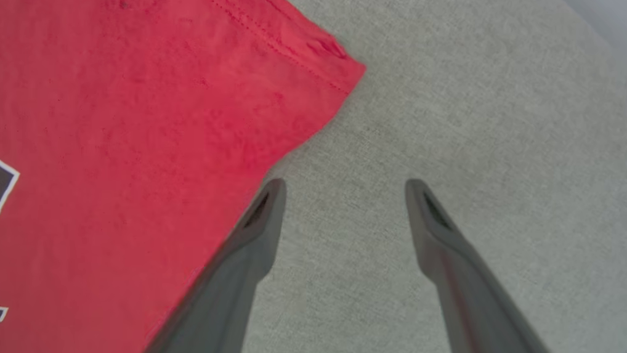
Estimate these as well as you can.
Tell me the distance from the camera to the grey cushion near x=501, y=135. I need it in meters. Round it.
Its depth is about 0.18 metres.
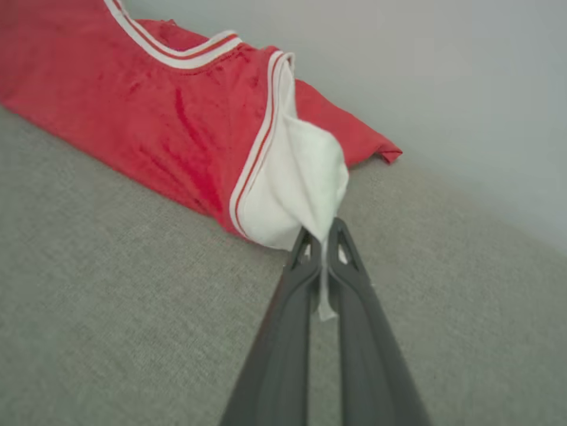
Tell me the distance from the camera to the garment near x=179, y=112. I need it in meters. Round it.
Its depth is about 0.25 metres.
